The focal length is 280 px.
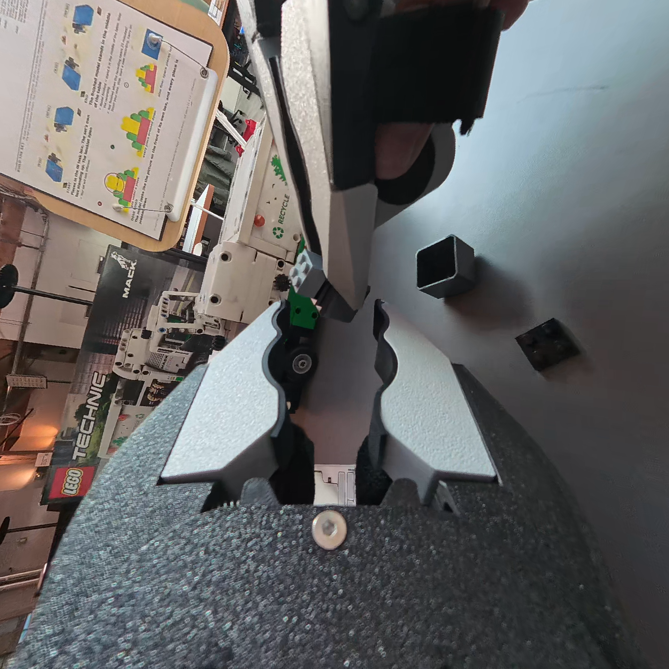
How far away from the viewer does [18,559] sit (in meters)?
4.582

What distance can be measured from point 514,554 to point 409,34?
0.367 ft

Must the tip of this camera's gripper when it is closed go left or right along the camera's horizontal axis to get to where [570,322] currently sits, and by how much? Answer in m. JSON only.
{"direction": "right", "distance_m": 0.093}

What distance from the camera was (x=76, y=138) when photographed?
0.421 m

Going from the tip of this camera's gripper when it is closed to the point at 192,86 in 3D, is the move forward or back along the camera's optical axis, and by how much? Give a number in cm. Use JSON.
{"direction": "forward", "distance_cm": 25.0}

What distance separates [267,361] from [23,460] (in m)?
7.526

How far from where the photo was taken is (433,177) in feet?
0.347

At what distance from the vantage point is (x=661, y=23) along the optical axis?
4.21 inches

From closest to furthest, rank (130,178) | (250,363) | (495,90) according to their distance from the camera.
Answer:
(250,363), (495,90), (130,178)

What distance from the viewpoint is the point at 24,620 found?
15.416 ft

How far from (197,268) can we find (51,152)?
0.880 ft

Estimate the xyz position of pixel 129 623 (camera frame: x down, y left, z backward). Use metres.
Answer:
(0.041, 0.029, -0.040)

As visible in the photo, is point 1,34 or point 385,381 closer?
point 385,381

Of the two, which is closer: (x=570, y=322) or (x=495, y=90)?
(x=570, y=322)

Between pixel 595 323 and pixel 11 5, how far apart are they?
2.519 feet

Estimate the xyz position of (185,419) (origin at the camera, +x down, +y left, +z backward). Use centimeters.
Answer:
(2.3, 3.9, -7.5)

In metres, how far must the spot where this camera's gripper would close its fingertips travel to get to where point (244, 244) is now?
0.098

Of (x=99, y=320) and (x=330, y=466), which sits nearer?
(x=330, y=466)

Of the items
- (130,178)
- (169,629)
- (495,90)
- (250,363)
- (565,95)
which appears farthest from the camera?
(130,178)

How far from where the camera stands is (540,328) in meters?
0.116

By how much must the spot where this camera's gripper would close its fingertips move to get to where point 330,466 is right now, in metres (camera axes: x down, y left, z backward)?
(0.112, 0.003, -0.056)

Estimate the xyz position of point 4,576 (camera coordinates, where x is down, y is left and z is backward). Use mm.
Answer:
(3862, 5263, -4479)

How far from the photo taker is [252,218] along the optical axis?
20.4 cm

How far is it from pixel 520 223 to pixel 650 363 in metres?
0.077

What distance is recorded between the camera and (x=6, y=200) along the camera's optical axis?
4.785 m

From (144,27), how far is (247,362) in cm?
57.8

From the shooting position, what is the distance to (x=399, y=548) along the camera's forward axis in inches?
1.87
